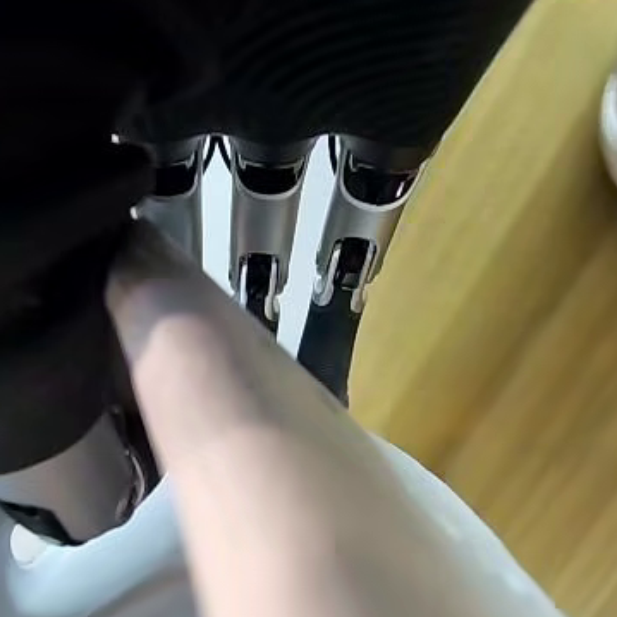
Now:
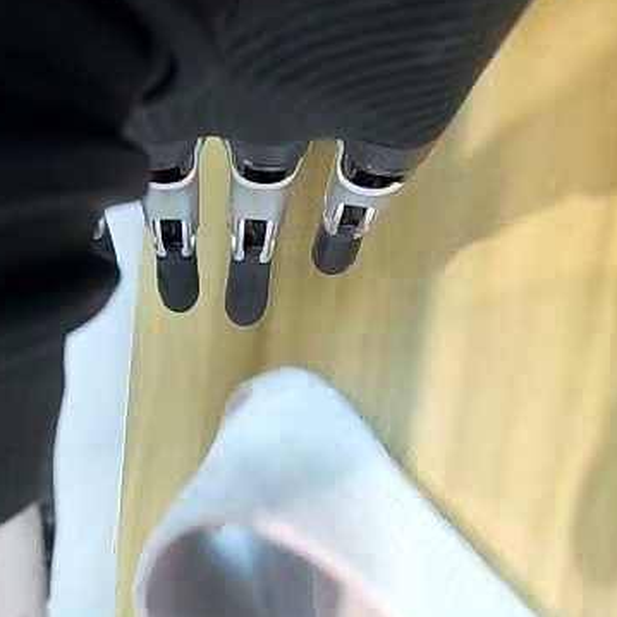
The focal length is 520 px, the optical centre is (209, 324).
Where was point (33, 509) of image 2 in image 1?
on the gripper
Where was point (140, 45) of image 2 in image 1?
on the gripper
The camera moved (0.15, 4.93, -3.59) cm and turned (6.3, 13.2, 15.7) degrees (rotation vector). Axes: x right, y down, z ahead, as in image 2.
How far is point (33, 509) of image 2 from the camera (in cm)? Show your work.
Same point in image 1: it moves with the camera, so can't triangulate
Depth by eye ≈ 6.2 cm
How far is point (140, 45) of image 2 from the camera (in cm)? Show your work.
Same point in image 1: it moves with the camera, so can't triangulate
Depth by eye ≈ 5.0 cm
